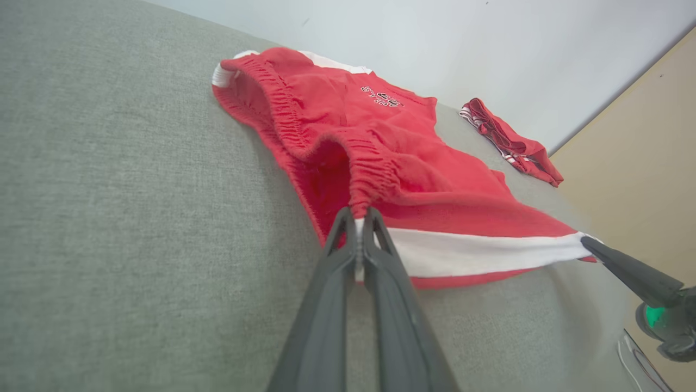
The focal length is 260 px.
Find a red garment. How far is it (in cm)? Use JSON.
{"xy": [511, 144], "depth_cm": 44.8}
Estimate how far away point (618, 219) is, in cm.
89.3
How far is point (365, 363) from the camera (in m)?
0.139
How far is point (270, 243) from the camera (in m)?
0.150
